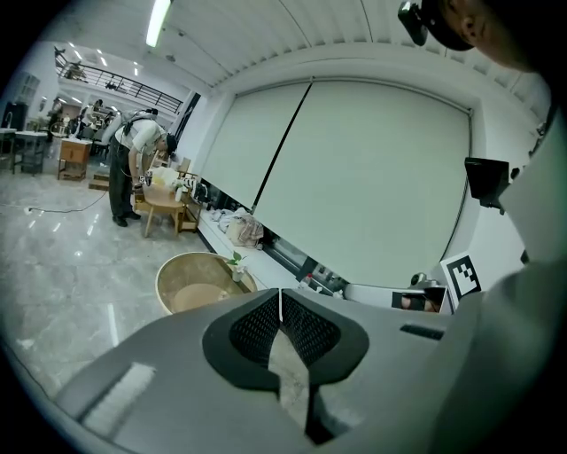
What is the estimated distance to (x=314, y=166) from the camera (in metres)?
1.17

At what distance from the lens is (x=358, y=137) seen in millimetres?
955

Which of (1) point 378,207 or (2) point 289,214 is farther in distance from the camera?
(2) point 289,214

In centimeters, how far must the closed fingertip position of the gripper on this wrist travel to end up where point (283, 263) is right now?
135.2

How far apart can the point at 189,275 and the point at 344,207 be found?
1.32m

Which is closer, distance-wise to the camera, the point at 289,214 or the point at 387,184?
the point at 387,184

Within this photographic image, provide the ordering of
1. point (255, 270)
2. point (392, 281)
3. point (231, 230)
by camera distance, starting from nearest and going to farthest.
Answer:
point (392, 281) → point (255, 270) → point (231, 230)

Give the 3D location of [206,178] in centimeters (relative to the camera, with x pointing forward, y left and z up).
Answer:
(229.4, 145.6, 88.2)

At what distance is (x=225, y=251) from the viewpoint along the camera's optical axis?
4.887 feet

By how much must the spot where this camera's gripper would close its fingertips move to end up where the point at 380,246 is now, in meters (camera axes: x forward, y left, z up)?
(0.734, -0.704, -0.104)

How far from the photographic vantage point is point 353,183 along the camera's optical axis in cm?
97.9

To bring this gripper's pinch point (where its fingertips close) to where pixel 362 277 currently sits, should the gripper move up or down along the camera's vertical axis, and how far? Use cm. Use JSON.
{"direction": "down", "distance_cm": 35.4}

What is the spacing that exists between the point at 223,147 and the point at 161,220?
1.63 meters

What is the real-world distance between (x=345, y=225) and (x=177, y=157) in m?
4.62

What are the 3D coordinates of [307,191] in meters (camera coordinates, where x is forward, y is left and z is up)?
(1.193, -0.229, 0.307)

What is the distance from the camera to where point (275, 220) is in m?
1.37

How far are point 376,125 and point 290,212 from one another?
1.14m

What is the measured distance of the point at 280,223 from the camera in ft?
4.38

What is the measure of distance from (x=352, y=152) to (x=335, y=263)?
95.4cm

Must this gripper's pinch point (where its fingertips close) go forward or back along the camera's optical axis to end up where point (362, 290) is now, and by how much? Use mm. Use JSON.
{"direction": "forward", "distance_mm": 40}

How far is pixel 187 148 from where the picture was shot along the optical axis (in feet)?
8.74

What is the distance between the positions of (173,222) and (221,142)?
5.499 feet

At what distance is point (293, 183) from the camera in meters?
1.28

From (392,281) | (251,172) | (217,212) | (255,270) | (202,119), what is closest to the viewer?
(392,281)

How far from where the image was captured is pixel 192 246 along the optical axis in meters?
1.62

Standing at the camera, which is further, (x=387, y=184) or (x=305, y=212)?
(x=305, y=212)

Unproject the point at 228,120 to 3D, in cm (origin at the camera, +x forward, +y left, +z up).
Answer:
(214.0, 108.1, 206.7)
